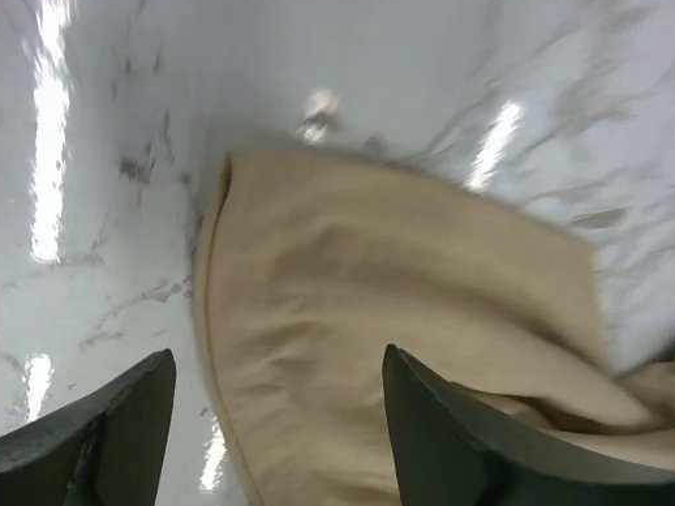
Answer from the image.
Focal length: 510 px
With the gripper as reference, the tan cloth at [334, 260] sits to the right.
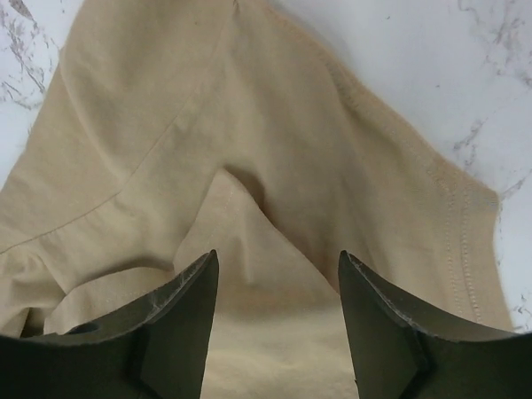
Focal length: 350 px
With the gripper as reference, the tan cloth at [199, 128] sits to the left.
